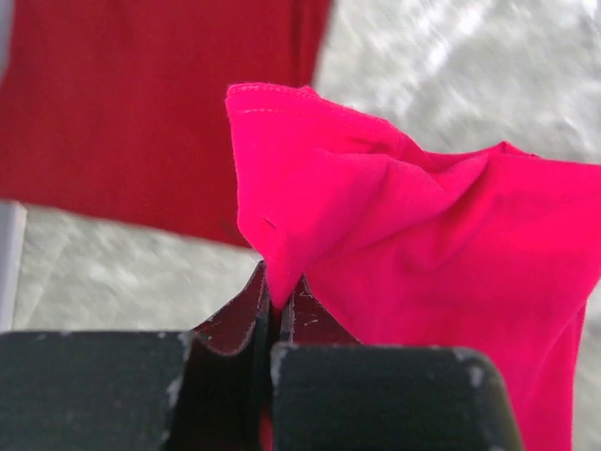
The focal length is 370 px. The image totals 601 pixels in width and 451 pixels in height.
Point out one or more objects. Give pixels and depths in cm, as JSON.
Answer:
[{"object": "maroon t-shirt", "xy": [141, 103], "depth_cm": 30.0}, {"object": "crimson t-shirt", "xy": [423, 216], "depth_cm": 20.3}]

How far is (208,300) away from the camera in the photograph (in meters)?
0.289

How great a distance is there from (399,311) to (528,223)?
100 millimetres

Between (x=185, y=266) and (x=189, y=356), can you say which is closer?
(x=189, y=356)

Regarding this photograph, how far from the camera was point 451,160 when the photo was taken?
228 millimetres

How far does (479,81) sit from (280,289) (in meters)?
0.239

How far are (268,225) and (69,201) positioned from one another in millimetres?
258

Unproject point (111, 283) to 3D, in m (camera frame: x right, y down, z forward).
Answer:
(-0.158, 0.047, 0.308)

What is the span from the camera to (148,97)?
299 mm

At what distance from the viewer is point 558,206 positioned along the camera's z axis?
0.752 feet

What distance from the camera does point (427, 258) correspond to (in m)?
0.218

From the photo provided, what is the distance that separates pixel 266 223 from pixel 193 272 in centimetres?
18.5

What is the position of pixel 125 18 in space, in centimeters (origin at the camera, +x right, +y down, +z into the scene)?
(-14.9, -17.9, 31.1)

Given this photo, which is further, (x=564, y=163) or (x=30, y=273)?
(x=30, y=273)

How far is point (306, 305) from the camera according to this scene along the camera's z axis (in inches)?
3.87

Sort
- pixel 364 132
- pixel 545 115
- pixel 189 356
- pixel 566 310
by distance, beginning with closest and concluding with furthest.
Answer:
pixel 189 356, pixel 364 132, pixel 566 310, pixel 545 115

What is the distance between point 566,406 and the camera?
22.3 centimetres

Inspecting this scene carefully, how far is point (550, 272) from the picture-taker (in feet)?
0.740
